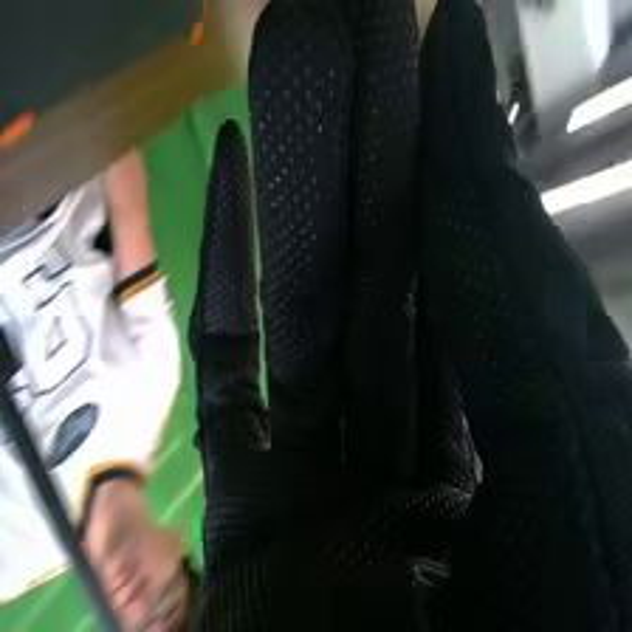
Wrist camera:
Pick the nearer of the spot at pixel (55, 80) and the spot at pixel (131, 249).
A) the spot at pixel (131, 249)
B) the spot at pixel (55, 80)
B
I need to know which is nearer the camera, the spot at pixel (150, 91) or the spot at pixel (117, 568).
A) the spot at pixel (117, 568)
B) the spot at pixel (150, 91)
B
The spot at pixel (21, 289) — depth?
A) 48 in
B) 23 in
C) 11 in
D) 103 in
B
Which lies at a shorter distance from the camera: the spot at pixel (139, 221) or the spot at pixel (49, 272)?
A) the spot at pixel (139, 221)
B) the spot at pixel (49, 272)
B
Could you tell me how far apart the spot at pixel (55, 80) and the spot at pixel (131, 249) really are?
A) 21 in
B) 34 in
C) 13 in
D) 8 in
A
